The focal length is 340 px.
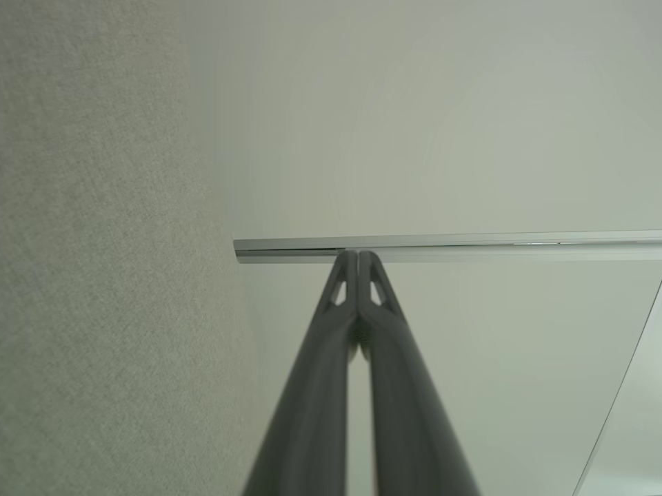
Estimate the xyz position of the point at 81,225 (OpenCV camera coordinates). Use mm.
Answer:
(-136, -13, 196)

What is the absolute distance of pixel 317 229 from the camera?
2.428 ft

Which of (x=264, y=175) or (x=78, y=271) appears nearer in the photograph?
(x=78, y=271)

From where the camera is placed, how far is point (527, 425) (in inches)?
37.62

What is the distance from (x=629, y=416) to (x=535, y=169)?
0.82 meters

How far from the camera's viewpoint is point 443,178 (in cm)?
65.8

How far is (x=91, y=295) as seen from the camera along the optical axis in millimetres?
201

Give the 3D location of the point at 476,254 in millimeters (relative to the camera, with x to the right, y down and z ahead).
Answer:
(324, 14, 725)

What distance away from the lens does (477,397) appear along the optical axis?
0.92m

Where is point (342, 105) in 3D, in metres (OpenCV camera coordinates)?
(0.022, -0.264, 0.618)

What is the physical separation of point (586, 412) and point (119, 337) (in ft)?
3.91

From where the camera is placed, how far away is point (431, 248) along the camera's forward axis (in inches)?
28.85

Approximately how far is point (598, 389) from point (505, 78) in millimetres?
878

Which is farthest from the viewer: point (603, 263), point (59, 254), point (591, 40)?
point (603, 263)

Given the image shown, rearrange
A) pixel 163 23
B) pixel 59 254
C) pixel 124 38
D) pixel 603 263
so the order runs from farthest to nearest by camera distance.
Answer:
pixel 603 263
pixel 163 23
pixel 124 38
pixel 59 254

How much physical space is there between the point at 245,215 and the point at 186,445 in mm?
512

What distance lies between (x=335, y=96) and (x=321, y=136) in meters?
0.08

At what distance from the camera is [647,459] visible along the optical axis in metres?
0.93

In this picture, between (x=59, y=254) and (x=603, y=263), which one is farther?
(x=603, y=263)

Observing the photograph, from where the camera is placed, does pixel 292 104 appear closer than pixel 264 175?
Yes

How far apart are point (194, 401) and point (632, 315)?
96.3cm

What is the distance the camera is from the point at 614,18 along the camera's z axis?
19.48 inches

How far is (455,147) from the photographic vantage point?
627mm
